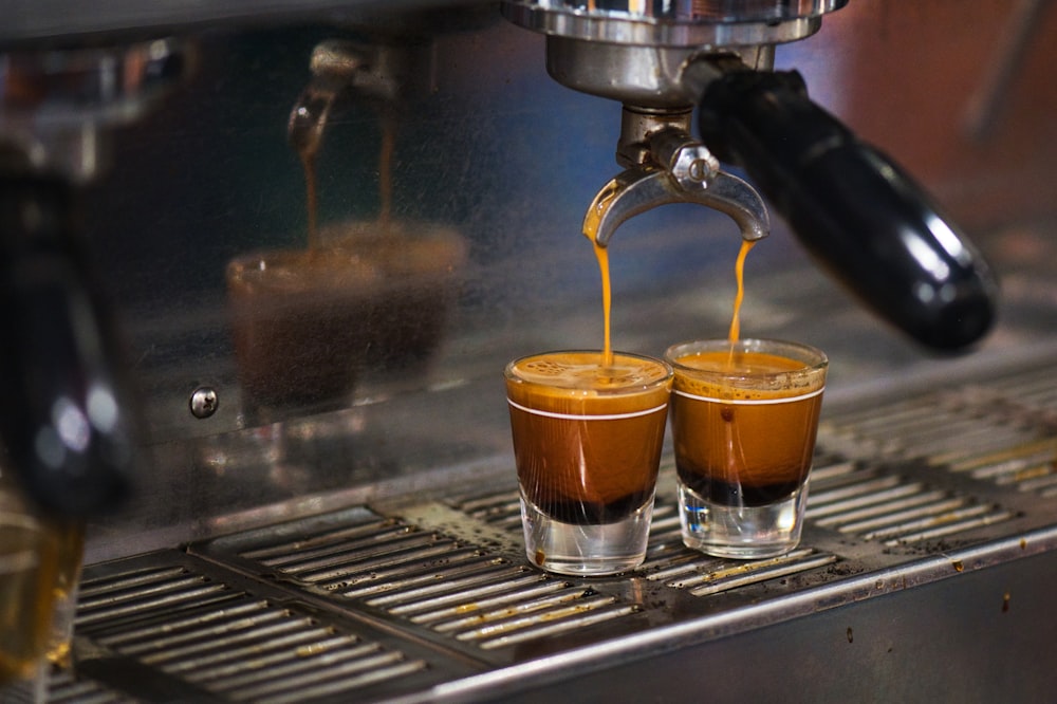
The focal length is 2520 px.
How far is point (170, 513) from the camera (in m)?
0.788
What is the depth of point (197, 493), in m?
0.793
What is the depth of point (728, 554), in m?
0.781
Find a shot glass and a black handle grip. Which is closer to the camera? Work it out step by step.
Shot glass: at (588, 457), depth ≈ 74.4 cm
Black handle grip: at (851, 206), depth ≈ 61.6 cm
Compare the depths: 61.6 < 74.4
Closer: black handle grip
